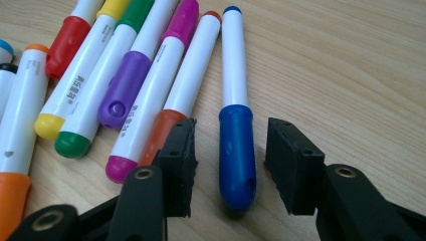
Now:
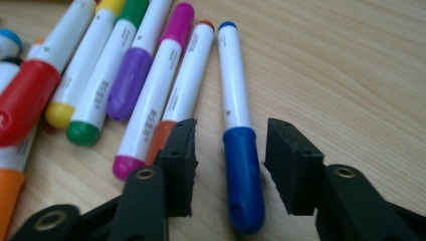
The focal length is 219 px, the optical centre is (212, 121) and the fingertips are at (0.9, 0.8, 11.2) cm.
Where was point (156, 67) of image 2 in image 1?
[154, 71]
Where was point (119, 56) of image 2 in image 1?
[115, 63]
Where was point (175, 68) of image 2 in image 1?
[175, 70]
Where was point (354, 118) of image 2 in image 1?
[379, 123]
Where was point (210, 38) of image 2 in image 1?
[215, 29]
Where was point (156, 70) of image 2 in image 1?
[154, 74]
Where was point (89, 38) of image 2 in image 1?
[86, 46]
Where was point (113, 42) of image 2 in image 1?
[110, 49]
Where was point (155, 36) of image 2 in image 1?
[156, 38]
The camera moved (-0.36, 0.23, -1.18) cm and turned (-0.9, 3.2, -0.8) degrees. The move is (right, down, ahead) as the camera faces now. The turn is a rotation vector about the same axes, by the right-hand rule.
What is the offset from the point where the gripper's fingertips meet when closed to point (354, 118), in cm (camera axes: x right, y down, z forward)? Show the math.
Match in image 1: (379, 123)
Lens distortion: small
With the camera's turn undone = (379, 123) rotated by (0.9, -3.2, 0.8) degrees = (360, 122)
Disparity in x = 360 - 354 = 6 px, too small to triangulate
Estimated depth ≈ 13.3 cm
Right of the camera = (x - centre x) × depth / focal length = (354 - 212) × 13.3 / 219 = 8.6 cm
Down from the camera = (y - centre y) × depth / focal length = (118 - 121) × 13.3 / 219 = -0.2 cm
Offset = (right, down, depth) - fingertips = (8.6, -0.2, 13.3) - (0.9, 0.8, 11.2) = (7.7, -1.0, 2.1) cm
If I closed now, would that point be between the fingertips? no
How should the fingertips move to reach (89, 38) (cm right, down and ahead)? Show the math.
Match in image 1: (86, 46)
Lens distortion: small
With the camera's turn undone = (86, 46) rotated by (0.9, -3.2, 0.8) degrees = (70, 38)
Disparity in x = 70 - 89 = -19 px
Pixels from centre = 70 - 212 = -142 px
Depth = (focal length × move right - pixels from centre × move ahead) / disparity = (219 × (-0.36) - (-142) × (-1.18)) / (-19) = (-78.84 - 167.56) / (-19) = -246.4 / (-19) = 13.0 cm
Right of the camera = (x - centre x) × depth / focal length = (89 - 212) × 13.0 / 219 = -7.3 cm
Down from the camera = (y - centre y) × depth / focal length = (38 - 121) × 13.0 / 219 = -4.9 cm
Offset = (right, down, depth) - fingertips = (-7.3, -4.9, 13.0) - (0.9, 0.8, 11.2) = (-8.2, -5.7, 1.8) cm
If I closed now, would that point be between the fingertips? no
